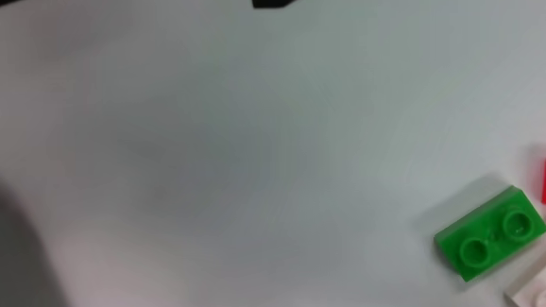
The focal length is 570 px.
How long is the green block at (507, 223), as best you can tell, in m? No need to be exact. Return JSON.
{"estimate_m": 0.03}
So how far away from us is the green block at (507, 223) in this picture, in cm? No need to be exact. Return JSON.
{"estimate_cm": 18}
